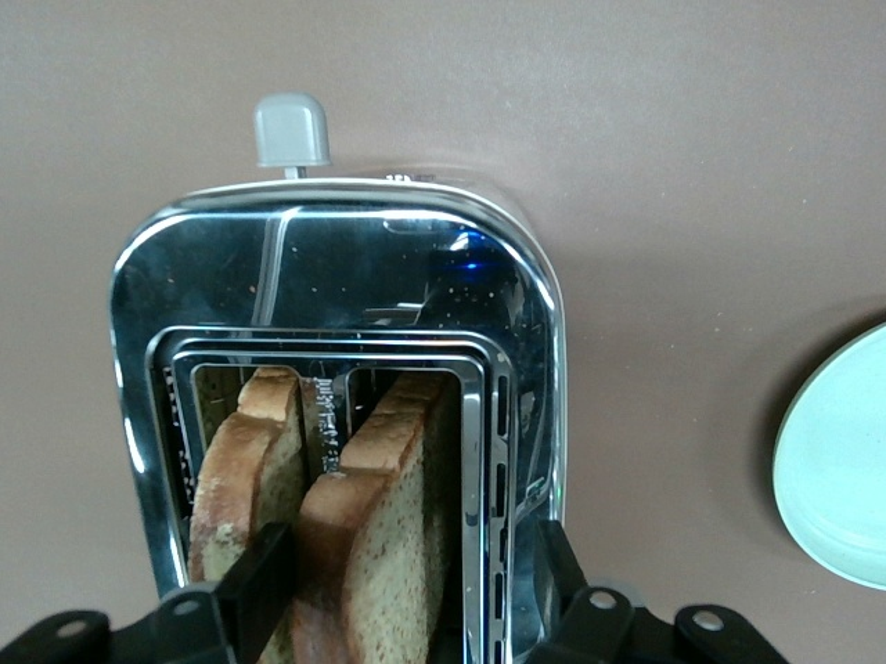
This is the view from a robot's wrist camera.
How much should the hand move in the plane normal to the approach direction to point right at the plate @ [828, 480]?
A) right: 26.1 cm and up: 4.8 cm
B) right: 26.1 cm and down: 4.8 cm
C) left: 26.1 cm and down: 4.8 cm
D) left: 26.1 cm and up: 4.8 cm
B
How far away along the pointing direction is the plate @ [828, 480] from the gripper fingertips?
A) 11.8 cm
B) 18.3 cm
B
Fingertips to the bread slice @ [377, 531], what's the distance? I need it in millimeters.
21 mm.
